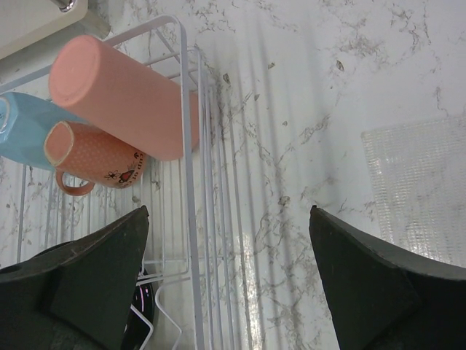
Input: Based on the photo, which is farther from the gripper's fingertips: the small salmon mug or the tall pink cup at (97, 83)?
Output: The small salmon mug
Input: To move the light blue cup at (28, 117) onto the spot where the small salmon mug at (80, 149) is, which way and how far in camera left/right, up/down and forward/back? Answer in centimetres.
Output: 6 cm to the right, then 3 cm down, then 1 cm back
